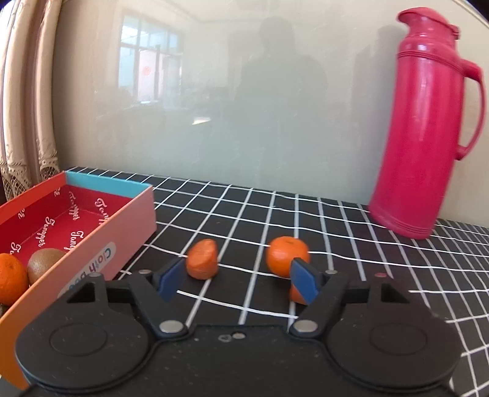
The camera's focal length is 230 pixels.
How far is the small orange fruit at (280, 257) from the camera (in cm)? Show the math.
Actual span ≈ 3.9 cm
Opposite edges: (268, 267), (303, 241)
Apparent span = √((303 - 268)² + (267 - 241)²) = 44 px
Distance = focal length · actual span / apparent span = 230 · 3.9 / 44 = 20.4 cm
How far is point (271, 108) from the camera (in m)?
0.371
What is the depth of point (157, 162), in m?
0.459
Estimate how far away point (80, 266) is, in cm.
13.5
